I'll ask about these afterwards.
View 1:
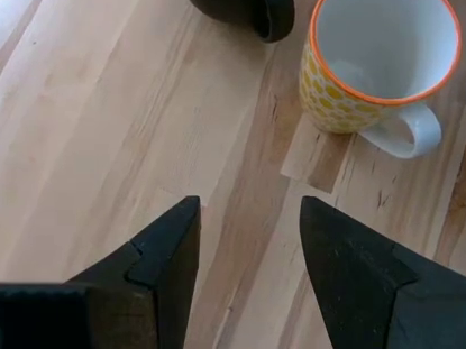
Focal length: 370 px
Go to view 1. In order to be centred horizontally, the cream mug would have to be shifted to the left.
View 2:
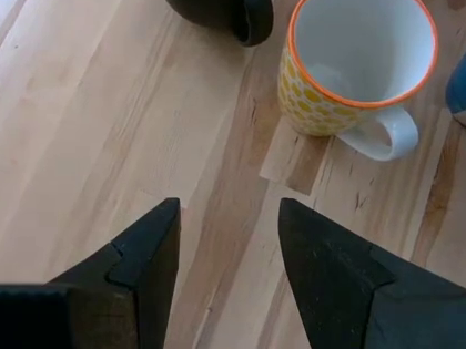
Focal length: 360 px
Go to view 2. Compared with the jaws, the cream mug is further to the right in the image.
